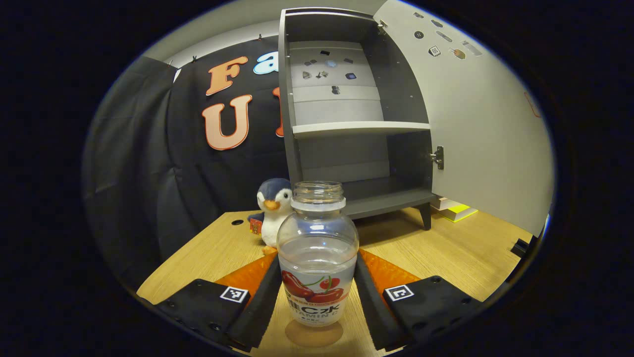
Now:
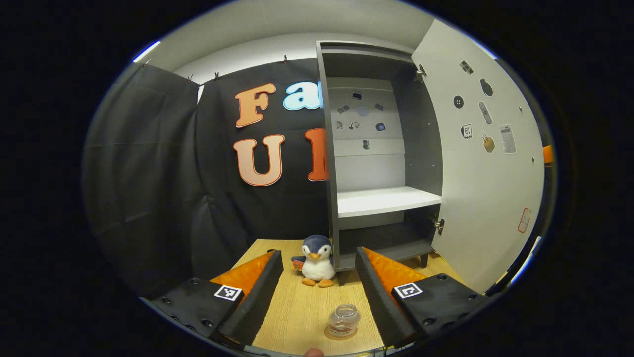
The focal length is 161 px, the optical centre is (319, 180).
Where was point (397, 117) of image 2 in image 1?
[368, 68]
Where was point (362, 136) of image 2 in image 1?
[331, 83]
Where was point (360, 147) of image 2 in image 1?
[329, 92]
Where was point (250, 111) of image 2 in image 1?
[220, 80]
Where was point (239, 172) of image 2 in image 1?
[206, 138]
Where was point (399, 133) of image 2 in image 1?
[372, 82]
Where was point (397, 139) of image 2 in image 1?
[370, 86]
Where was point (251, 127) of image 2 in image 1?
[221, 93]
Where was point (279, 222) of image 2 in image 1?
[247, 189]
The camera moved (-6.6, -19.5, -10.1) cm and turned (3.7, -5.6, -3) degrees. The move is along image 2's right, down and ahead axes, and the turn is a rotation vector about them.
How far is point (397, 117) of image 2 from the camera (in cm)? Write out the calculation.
Same point in image 1: (368, 68)
Lens distortion: too large to triangulate
Estimated depth ≈ 65.5 cm
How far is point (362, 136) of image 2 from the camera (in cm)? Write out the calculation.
Same point in image 1: (331, 83)
Lens distortion: too large to triangulate
Estimated depth ≈ 67.3 cm
